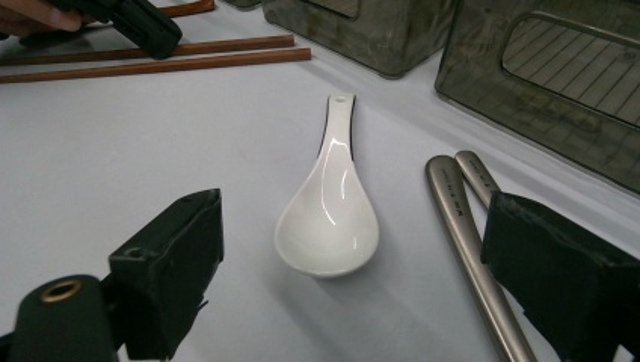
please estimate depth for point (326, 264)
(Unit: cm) 12.0 cm.
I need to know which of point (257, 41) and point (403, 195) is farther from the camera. Point (257, 41).
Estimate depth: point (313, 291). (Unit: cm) 13.4 cm.
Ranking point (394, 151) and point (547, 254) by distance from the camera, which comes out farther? Point (394, 151).
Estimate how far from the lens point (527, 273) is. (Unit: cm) 7.7 cm.
